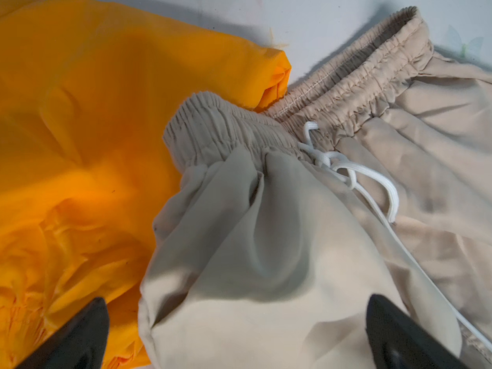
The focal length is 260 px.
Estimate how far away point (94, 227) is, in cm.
17.8
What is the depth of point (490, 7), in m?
0.278
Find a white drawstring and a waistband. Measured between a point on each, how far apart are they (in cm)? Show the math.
White drawstring: at (322, 157), depth ≈ 20.0 cm
Waistband: at (351, 89), depth ≈ 23.0 cm
Gap across the image ≈ 6.6 cm
Depth gap = 23.0 − 20.0 = 3.0 cm
Total distance = √(gap across the image² + depth gap²) = √(6.6² + 3.0²) = 7.2 cm
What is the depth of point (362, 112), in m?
0.227
